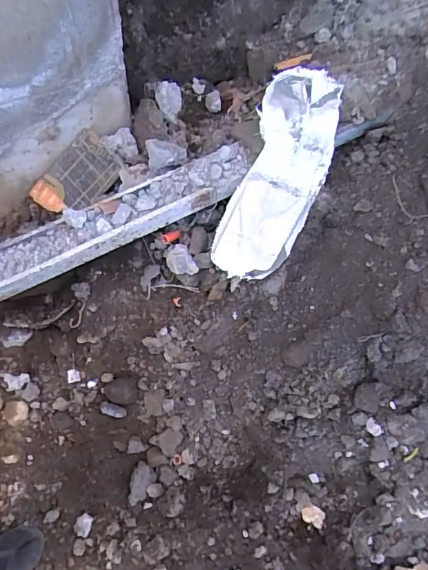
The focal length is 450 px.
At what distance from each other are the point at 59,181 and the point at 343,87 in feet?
1.839

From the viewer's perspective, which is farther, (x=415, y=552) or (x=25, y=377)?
(x=25, y=377)

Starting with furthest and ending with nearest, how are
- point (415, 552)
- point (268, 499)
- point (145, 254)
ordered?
point (145, 254) > point (268, 499) > point (415, 552)

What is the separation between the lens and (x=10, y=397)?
3.131 feet

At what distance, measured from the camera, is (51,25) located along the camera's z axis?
0.676 metres

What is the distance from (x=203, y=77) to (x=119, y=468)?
0.828 m

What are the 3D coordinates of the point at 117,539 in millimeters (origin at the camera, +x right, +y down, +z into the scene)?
(-189, 497, 873)

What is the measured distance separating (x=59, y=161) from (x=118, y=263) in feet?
0.762

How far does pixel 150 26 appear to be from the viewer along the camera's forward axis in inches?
32.48

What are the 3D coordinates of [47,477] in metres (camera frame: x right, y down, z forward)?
(-0.352, 0.410, 0.950)

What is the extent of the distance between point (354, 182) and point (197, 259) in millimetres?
314

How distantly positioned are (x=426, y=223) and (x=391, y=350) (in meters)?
0.213

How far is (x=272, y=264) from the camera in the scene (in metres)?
0.823

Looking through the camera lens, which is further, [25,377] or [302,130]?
[25,377]

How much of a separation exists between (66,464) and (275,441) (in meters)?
0.461

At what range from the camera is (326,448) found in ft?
2.561

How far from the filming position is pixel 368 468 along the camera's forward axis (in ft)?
2.465

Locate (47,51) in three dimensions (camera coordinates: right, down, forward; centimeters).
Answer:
(-26.4, -37.1, 71.0)

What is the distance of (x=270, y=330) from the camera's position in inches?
33.39

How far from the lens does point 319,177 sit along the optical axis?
76.4 cm

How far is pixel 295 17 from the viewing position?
32.75 inches

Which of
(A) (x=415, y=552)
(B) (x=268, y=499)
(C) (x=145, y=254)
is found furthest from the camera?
(C) (x=145, y=254)
